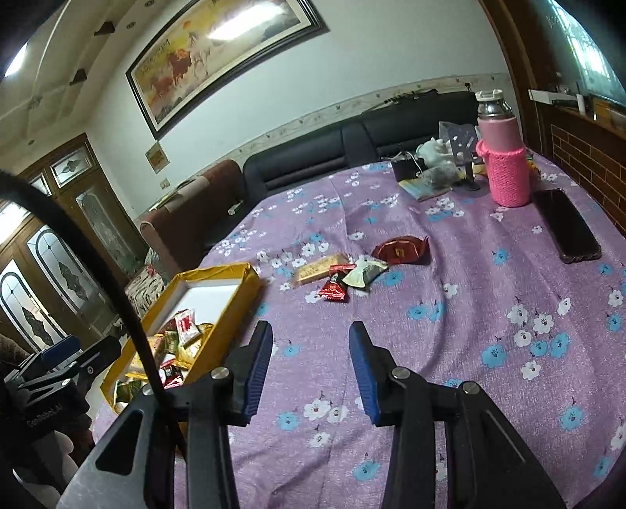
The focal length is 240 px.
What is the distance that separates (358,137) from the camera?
4.188 feet

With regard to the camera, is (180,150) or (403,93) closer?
(403,93)

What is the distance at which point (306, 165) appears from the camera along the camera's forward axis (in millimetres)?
1475

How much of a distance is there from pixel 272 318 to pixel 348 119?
57.30 inches

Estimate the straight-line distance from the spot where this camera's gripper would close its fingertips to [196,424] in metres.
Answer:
0.085

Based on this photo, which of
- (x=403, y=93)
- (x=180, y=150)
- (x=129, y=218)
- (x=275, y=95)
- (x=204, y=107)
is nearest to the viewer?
(x=403, y=93)

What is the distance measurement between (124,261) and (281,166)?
8.366ft

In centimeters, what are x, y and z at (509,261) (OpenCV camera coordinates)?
(23.7, -0.4, 21.5)

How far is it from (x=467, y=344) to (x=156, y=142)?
9.064 feet

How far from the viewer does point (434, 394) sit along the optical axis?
6.4cm

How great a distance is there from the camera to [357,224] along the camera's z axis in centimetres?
42.5

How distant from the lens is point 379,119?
1.215 meters

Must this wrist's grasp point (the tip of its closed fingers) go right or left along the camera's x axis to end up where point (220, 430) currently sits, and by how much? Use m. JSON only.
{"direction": "left", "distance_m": 0.025}

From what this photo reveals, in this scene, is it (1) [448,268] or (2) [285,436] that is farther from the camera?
(1) [448,268]

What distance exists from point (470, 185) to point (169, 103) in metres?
2.406

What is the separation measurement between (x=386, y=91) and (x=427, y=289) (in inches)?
61.66

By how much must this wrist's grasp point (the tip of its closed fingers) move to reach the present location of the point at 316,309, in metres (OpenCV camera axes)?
(0.007, 0.021, 0.178)

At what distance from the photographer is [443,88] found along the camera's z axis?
1.079m

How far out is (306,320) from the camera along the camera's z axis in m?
0.297

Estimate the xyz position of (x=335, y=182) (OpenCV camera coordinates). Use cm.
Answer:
(6.9, -23.0, 64.5)

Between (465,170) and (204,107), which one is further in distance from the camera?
(204,107)

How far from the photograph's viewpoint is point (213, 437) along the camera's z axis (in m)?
0.047

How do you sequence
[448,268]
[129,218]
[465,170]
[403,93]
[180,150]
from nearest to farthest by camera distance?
[448,268] < [465,170] < [403,93] < [180,150] < [129,218]

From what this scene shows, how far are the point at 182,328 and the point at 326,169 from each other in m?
1.347

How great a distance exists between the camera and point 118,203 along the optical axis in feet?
8.009

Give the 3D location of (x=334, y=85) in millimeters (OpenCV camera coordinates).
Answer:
(162, -1212, 1294)

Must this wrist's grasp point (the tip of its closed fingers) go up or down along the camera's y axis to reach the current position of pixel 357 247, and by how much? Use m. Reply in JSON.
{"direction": "up", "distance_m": 0.064}
